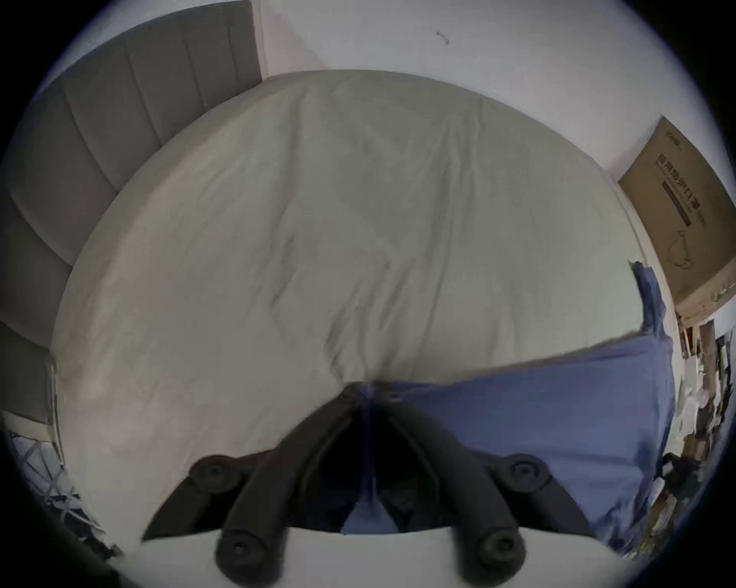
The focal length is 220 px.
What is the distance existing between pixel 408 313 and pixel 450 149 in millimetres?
219

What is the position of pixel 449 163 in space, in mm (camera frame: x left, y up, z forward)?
(-88, 143, 198)

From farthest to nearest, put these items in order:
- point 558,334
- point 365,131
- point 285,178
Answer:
point 365,131 → point 285,178 → point 558,334

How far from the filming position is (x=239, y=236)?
0.482ft

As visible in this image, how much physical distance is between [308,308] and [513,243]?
173 millimetres

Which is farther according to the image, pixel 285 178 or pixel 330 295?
pixel 285 178

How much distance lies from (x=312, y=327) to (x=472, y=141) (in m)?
0.314

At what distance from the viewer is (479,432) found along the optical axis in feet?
0.384

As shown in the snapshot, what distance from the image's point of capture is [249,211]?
157mm

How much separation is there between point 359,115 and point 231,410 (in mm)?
358

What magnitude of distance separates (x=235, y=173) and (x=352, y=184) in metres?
0.132

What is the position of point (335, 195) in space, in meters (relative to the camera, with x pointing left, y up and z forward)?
(0.027, 0.082, 0.166)

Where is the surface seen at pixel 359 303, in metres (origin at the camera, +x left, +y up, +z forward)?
(0.005, -0.005, 0.130)

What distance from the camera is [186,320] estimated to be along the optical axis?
0.119m

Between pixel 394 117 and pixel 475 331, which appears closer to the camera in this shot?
pixel 475 331

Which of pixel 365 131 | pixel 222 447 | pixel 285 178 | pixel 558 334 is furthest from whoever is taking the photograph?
pixel 365 131

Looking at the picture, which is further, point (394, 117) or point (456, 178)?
point (394, 117)

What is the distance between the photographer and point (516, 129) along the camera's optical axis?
30.3cm

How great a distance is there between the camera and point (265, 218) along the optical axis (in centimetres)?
15.4

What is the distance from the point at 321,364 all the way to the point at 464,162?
0.815 feet

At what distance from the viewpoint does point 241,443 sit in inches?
3.67

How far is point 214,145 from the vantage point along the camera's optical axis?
0.215 meters

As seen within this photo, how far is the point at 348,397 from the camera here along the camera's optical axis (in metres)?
0.095
